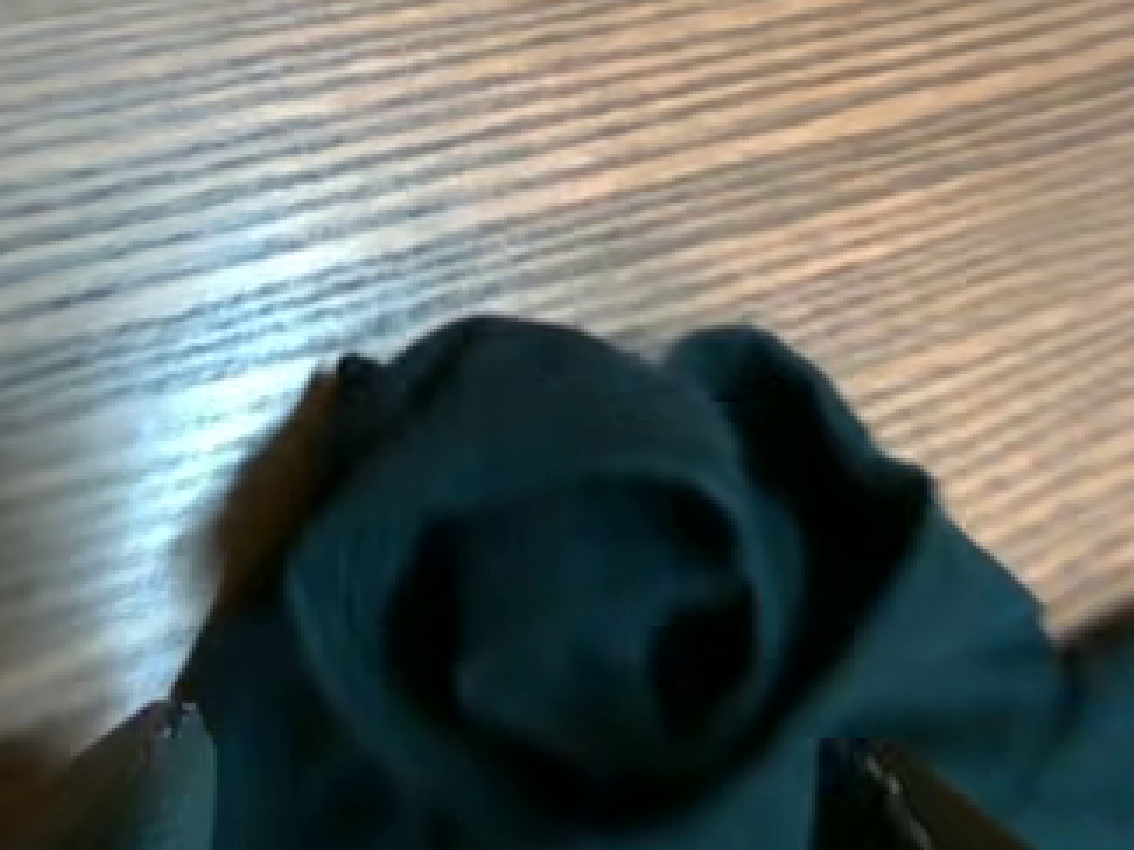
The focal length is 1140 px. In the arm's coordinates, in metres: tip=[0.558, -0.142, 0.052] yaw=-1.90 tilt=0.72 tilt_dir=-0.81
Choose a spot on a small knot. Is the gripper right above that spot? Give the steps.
Small knot: at (554, 571)
Where the gripper would land: (363, 698)
Error right in the picture ~ 0.024 m
Error up in the picture ~ 0.017 m
Picture right, in the arm's axes = (cos(yaw), sin(yaw)) = (cos(-1.90), sin(-1.90)) = (-0.323, -0.946)
Picture up, in the arm's axes = (-sin(yaw), cos(yaw)) = (0.946, -0.323)
Move = error right * picture right + error up * picture up = 0.024 * (-0.323, -0.946) + 0.017 * (0.946, -0.323) = (0.008, -0.028) m
Goal = tip + move = (0.558, -0.142) + (0.008, -0.028) = (0.566, -0.170) m
Distance to move = sqrt(0.008**2 + (-0.028)**2) = 0.029 m
Lined up (within 0.02 m)? 0.029 >= 0.02, so no
